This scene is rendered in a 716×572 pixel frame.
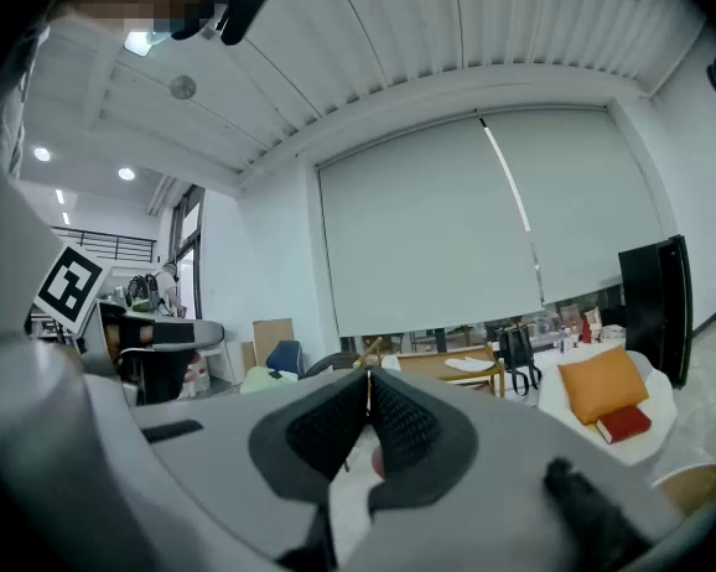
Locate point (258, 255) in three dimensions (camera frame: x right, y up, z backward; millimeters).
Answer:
(-1141, 337, -1994)

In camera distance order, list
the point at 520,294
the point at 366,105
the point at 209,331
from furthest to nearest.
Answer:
the point at 209,331 → the point at 366,105 → the point at 520,294

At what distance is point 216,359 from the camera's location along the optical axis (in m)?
2.02

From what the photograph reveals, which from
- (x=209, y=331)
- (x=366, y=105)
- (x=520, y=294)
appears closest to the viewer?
(x=520, y=294)

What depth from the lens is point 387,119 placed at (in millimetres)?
1397

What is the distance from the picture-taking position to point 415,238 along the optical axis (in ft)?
4.80

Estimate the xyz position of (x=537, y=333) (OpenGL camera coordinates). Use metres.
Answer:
(1.624, -0.460, -1.273)

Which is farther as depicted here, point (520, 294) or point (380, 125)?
point (380, 125)

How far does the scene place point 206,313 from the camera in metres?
2.60

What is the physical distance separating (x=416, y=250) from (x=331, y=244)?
83.1 centimetres

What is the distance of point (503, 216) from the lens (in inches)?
45.73

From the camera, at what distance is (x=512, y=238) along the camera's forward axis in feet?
3.74

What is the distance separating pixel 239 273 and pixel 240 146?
5.115ft

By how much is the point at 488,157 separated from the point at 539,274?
105.5cm

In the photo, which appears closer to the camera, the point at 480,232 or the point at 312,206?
the point at 480,232

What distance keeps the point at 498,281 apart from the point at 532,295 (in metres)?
0.29

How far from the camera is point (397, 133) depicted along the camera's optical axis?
1.50 meters

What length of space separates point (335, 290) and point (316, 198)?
978 mm

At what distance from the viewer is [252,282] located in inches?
79.95

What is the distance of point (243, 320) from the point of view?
83.11 inches

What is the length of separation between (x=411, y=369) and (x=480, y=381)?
0.46 m

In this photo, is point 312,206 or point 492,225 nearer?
point 492,225

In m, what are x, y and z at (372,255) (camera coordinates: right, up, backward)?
(0.125, 0.267, -1.625)
